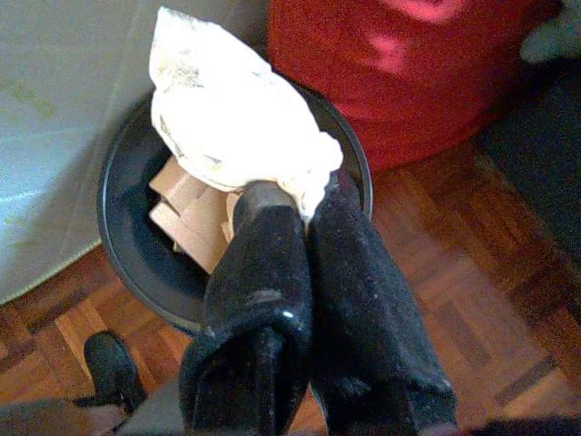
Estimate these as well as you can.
To grasp the crumpled white paper wad, the gripper must open about 4cm.
The black waste bin lies at a distance from the crumpled white paper wad of about 38cm.
